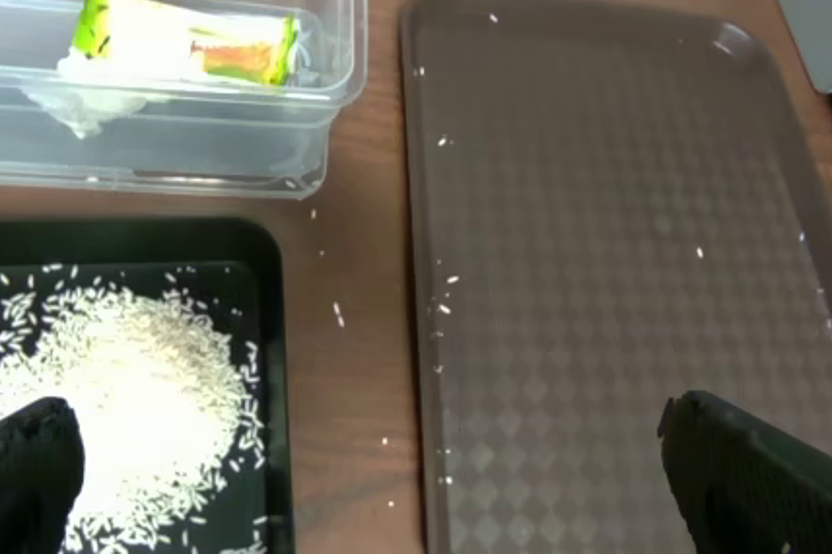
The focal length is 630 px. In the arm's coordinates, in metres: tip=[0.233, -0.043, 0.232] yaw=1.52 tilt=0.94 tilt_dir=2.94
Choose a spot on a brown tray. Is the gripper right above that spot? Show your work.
Brown tray: pixel (632, 278)
Going straight down, the gripper lands at: (262, 490)
Error right in the picture ≈ 0.221 m
Error up in the picture ≈ 0.126 m
Picture right, in the arm's axes = (cos(yaw), sin(yaw)) = (cos(1.52), sin(1.52)) = (0.051, 0.999)
Picture up, in the arm's axes = (-sin(yaw), cos(yaw)) = (-0.999, 0.051)
Move = error right × picture right + error up × picture up = 0.221 × (0.051, 0.999) + 0.126 × (-0.999, 0.051) = (-0.115, 0.227) m
Target = tip + move = (0.233, -0.043) + (-0.115, 0.227) = (0.118, 0.184) m
Distance to move = √((-0.115)² + 0.227²) = 0.254 m
Lined up (within 0.02 m)? 0.254 ≥ 0.02, so no
